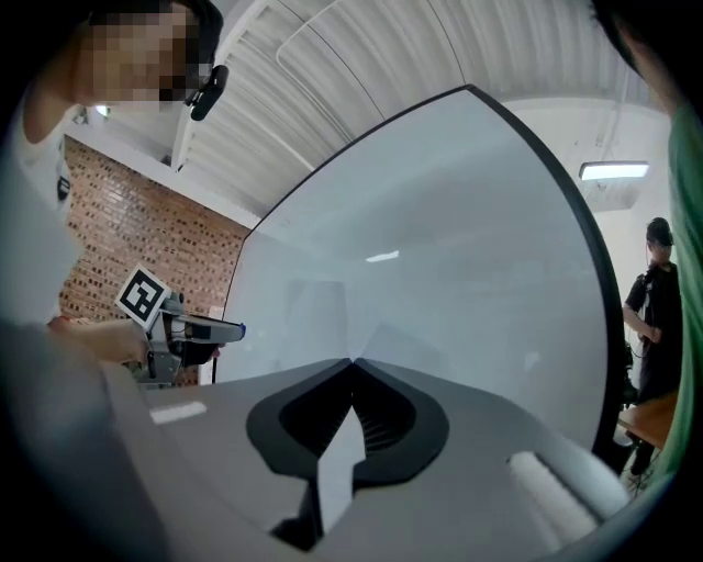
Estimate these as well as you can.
Quick one: the spot at pixel [240, 177] or the spot at pixel [403, 188], which is farther out from the camera?
Answer: spot at pixel [240, 177]
How much deeper does the spot at pixel [401, 176] sit in the image than the spot at pixel [455, 324]? Use inches.
Answer: 3.5
Order the spot at pixel [221, 189] and the spot at pixel [409, 212] by distance to the camera: which is closest?
Answer: spot at pixel [409, 212]
So how far away from us is the spot at pixel [330, 334] in this picture? Use inches.
Answer: 8.5
